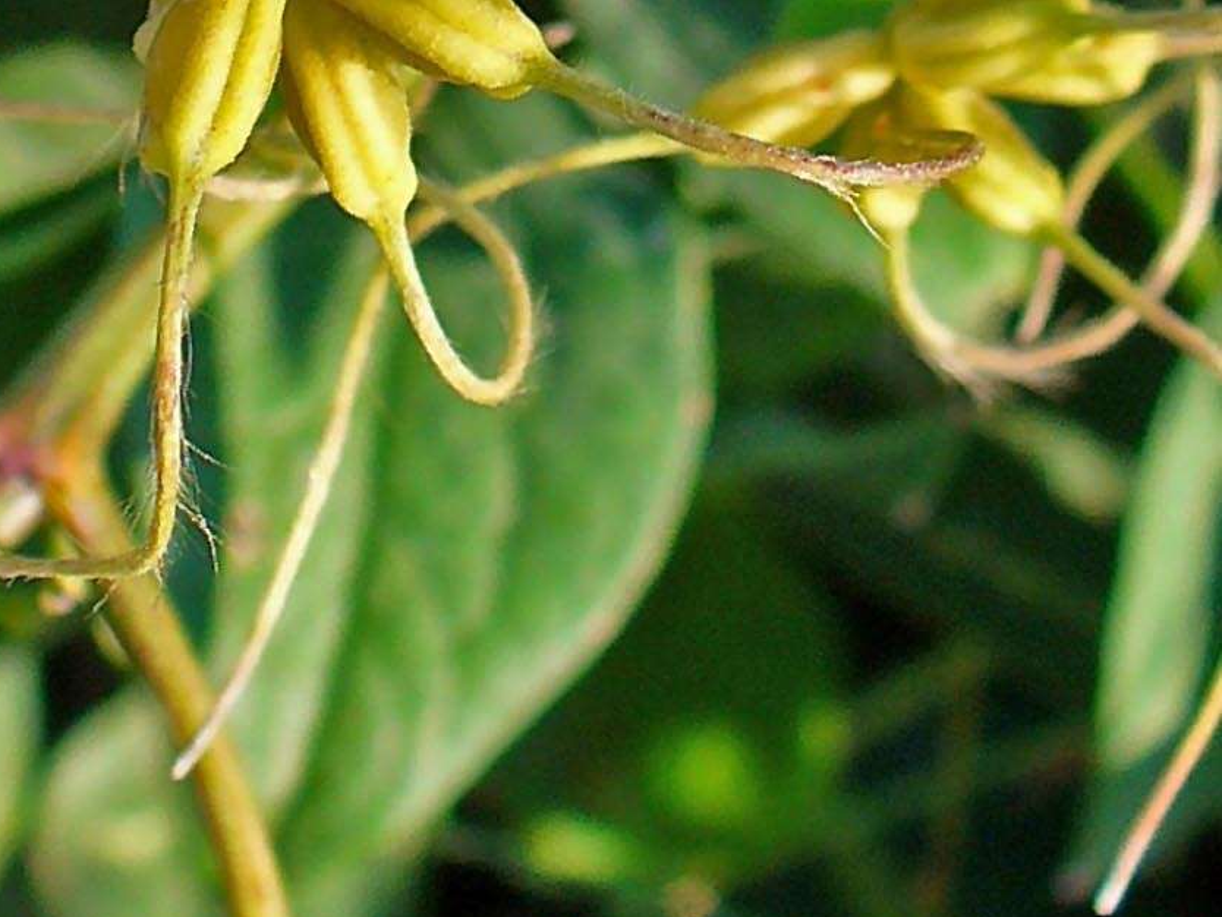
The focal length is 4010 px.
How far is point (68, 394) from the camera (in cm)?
10.6
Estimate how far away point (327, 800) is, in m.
0.119
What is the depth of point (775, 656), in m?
0.153
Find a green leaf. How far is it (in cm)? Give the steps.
Position in the image: (450, 511)
Opposite edges: (290, 856), (610, 202)
Size in the image = √((610 − 290)² + (856 − 202)²) = 728 px
Physical size ≈ 2.2 cm
Depth = focal length × physical size ÷ size in the image = 4010 × 2.2 ÷ 728 = 12.1 cm
